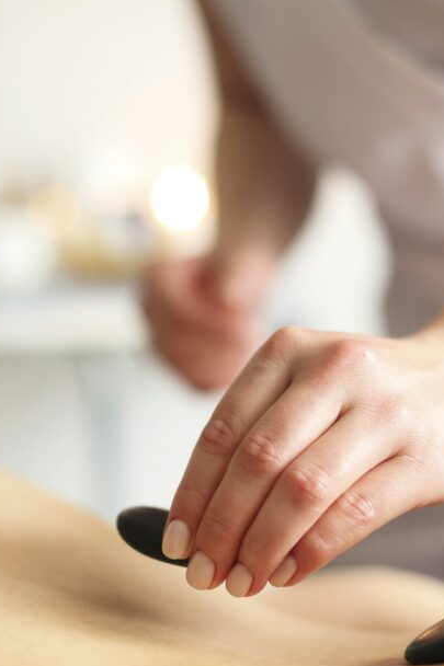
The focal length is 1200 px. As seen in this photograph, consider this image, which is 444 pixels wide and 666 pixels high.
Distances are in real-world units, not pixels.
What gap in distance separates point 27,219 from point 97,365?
487 millimetres

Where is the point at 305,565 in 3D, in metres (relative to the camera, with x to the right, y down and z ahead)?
(0.04, 0.10, 0.51)

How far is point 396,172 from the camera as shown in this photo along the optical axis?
1073mm

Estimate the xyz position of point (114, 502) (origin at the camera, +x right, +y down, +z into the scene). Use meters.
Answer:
(-0.22, 0.35, 2.44)

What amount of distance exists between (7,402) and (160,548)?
2.36m

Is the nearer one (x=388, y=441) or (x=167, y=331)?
(x=388, y=441)

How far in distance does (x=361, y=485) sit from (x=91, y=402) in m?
1.80

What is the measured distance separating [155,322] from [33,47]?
190 cm

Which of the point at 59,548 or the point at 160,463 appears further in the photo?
the point at 160,463

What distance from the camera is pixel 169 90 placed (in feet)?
10.1

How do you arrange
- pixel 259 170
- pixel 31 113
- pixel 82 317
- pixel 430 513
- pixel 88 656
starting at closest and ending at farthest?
pixel 88 656
pixel 430 513
pixel 259 170
pixel 82 317
pixel 31 113

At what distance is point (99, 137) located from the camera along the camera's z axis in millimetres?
3024

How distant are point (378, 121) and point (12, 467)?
2047 mm

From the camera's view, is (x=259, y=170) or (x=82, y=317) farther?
(x=82, y=317)

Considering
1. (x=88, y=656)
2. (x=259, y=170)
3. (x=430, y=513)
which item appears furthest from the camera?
(x=259, y=170)

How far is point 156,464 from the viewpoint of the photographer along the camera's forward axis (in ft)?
9.79

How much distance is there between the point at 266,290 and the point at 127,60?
1889 millimetres

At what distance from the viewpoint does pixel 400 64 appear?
3.25ft

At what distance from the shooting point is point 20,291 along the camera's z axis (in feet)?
7.99

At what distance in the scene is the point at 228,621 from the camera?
2.02ft

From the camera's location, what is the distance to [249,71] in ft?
4.13

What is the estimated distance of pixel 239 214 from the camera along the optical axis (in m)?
1.28

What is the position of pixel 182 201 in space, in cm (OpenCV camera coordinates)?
(-9, -31, 284)
